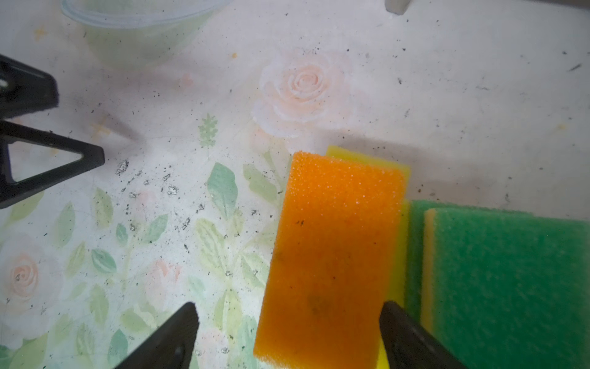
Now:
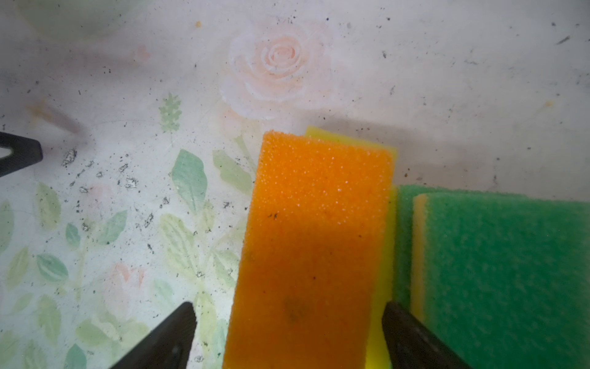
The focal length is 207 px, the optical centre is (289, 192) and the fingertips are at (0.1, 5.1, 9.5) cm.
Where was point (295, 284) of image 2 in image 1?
[318, 282]
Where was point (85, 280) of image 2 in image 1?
[130, 274]
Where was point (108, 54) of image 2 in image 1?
[157, 80]
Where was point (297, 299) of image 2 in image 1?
[320, 295]
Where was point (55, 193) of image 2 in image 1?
[109, 197]
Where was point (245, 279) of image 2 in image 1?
[275, 275]
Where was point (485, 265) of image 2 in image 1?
[489, 274]
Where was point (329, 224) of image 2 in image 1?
[348, 232]
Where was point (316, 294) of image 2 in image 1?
[336, 292]
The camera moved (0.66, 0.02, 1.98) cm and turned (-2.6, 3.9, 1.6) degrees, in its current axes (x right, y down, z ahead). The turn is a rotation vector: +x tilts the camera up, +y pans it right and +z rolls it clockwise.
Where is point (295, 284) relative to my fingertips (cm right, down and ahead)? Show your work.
Same point in image 1: (318, 282)
Lens distortion: small, but non-square pixels can throw off triangulation
Depth ≈ 9.8 cm
Right of the camera ≈ 0.3 cm
Down from the camera ≈ 4.1 cm
Offset = (right, down, depth) − fingertips = (0.3, 4.1, 9.8) − (0.1, 5.1, 9.5) = (0.2, -1.0, 0.3) cm
Is that point where the fingertips would close? maybe
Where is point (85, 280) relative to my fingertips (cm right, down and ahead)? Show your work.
Same point in image 1: (130, 274)
Lens distortion: small
With the camera's turn undone = (130, 274) rotated by (2.6, -3.9, -1.6) degrees = (112, 272)
Shift in x = 112 − 85 = 27 px
Pixels from centre = 112 − 289 = -177 px
Depth = (focal length × move right − pixels from centre × move ahead) ÷ shift = (207 × 0.66 − (-177) × 1.98) ÷ 27 = (136.62 − (-350.46)) ÷ 27 = 487.08 ÷ 27 = 18.0 cm
Right of the camera ≈ -17.8 cm
Down from the camera ≈ 7.1 cm
Offset = (right, down, depth) − fingertips = (-17.8, 7.1, 18.0) − (0.1, 5.1, 9.5) = (-17.9, 2.0, 8.5) cm
Is that point where the fingertips would close? no
